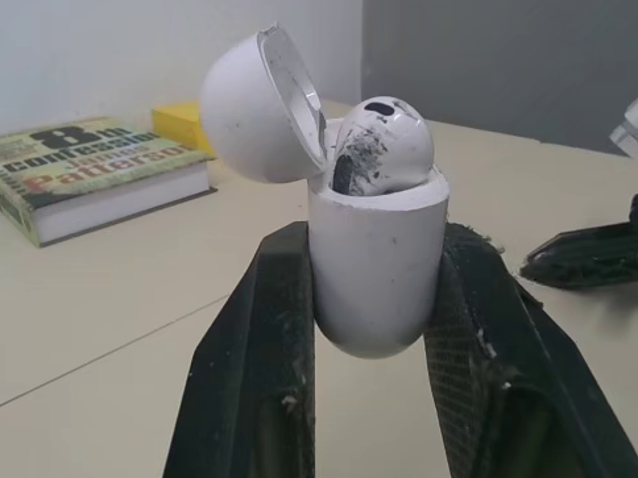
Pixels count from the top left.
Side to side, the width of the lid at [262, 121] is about 1.7 centimetres.
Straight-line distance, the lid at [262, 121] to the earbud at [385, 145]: 1.8 centimetres.
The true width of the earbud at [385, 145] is 1.4 centimetres.
